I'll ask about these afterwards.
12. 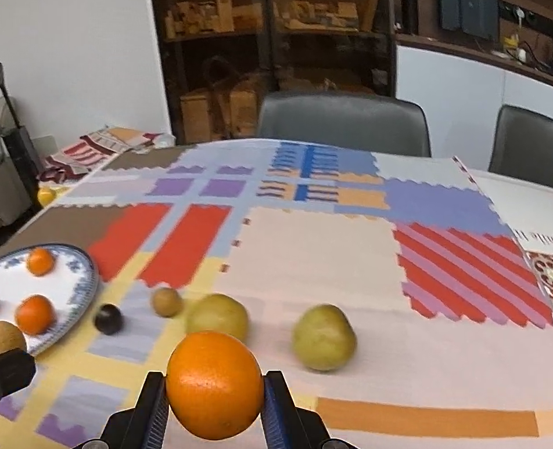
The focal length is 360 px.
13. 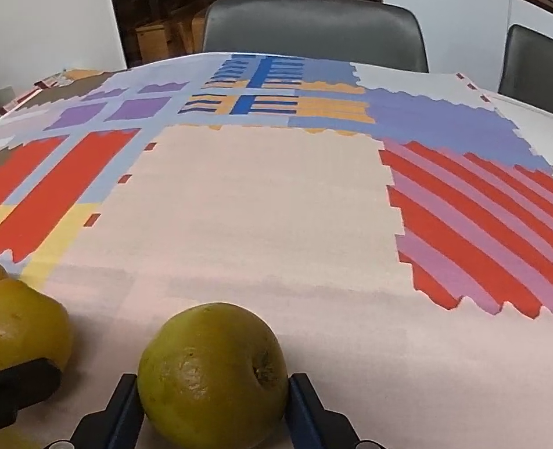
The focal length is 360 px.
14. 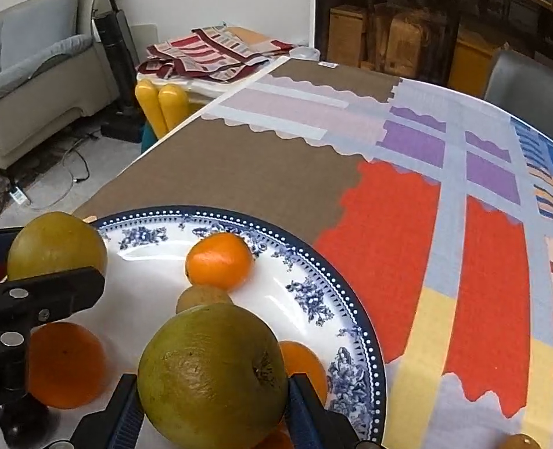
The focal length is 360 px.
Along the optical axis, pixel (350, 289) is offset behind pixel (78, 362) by 5.8 cm.
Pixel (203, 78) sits 107.7 cm from the camera.
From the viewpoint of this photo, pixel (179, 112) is 105.5 cm away.
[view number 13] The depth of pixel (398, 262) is 18.2 cm.
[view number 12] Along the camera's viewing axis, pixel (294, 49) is 124.0 cm out.
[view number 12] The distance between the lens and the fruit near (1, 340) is 11.7 cm.
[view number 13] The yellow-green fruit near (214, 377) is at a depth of 8.5 cm.
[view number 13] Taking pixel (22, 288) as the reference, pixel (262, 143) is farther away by 17.2 cm.
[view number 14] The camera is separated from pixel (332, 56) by 114.6 cm.
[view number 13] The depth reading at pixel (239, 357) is 9.1 cm.
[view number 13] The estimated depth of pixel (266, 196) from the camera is 22.6 cm.
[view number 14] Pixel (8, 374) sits 6.7 cm from the camera.
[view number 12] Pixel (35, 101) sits 164.9 cm from the camera.
